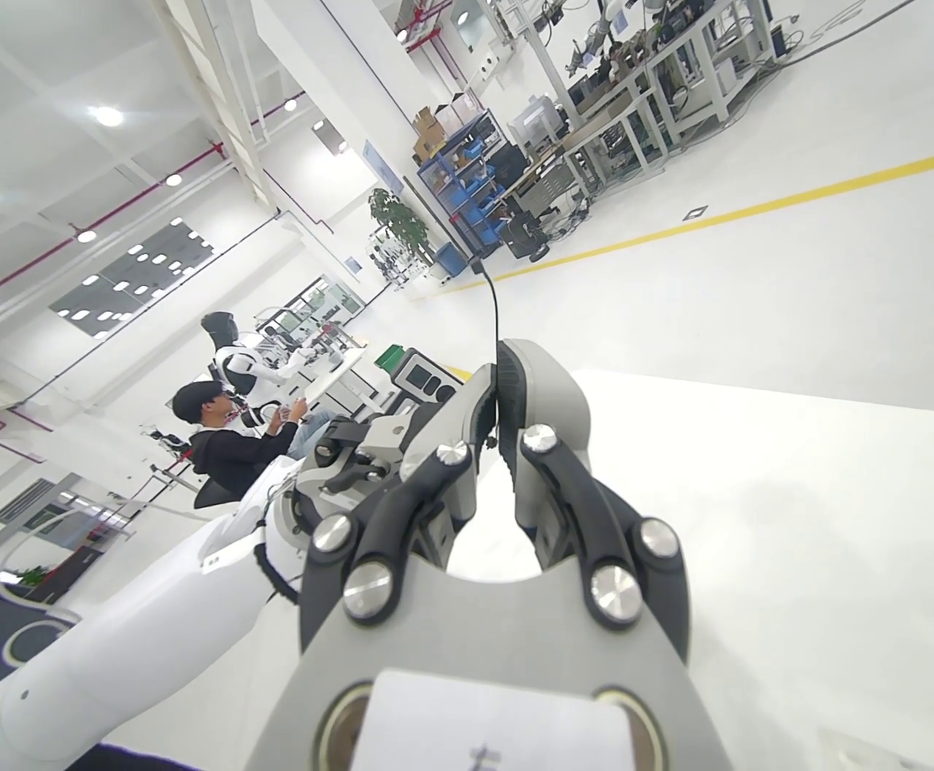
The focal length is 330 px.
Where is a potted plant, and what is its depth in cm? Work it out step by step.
Pixel: (387, 209)
Opposite edges: (371, 193), (430, 251)
Size in the image = sqrt((430 - 371)**2 + (251 - 193)**2) = 83 px
Physical size ~ 123.4 cm
Distance from the camera = focal length * physical size / size in the image = 330 * 123.4 / 83 = 490.6 cm
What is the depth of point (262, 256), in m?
5.470
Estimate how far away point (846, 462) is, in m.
0.267
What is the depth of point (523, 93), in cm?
447.0
